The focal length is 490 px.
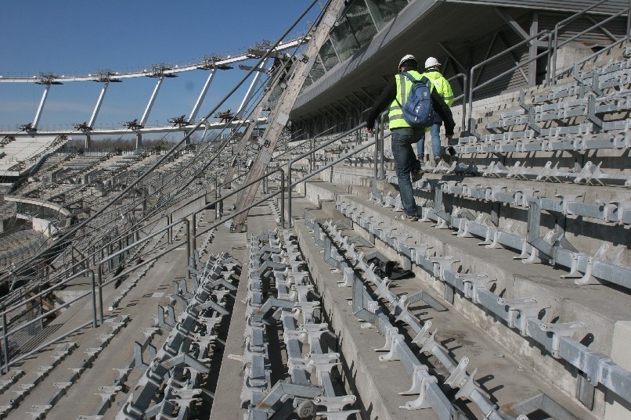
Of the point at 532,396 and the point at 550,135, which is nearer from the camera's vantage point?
the point at 532,396

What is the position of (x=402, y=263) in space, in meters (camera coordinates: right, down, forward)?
(0.75, 0.47, 4.22)

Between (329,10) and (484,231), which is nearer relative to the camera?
(484,231)

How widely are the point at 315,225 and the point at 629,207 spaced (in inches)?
141

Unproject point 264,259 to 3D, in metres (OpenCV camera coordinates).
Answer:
(-0.52, 0.50, 4.96)

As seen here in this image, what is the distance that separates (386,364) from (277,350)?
1153 millimetres

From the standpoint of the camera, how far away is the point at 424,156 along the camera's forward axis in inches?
259

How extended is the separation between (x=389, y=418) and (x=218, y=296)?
277 centimetres

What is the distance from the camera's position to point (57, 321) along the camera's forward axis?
6742 millimetres

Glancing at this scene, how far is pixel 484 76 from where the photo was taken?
503 inches

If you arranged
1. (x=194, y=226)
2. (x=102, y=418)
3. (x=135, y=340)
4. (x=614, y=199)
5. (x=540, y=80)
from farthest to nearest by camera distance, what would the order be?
(x=540, y=80)
(x=194, y=226)
(x=135, y=340)
(x=102, y=418)
(x=614, y=199)

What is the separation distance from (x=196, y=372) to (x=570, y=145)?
316cm

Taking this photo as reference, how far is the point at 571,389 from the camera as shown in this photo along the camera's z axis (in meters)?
1.99

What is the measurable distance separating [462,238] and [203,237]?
5338 millimetres

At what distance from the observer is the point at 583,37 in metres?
10.7

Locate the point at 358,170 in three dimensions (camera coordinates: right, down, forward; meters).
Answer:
(0.81, -0.75, 9.36)

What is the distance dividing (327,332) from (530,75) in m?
9.43

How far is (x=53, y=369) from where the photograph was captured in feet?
14.5

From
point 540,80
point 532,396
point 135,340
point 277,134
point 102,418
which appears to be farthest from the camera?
point 540,80

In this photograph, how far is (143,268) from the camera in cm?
759

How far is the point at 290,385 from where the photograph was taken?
6.66 feet

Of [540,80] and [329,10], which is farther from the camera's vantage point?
[540,80]

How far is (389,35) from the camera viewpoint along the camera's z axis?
44.1 ft
